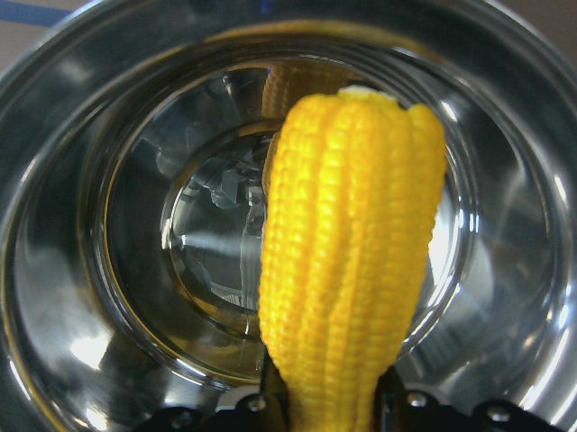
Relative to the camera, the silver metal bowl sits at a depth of 17 centimeters.
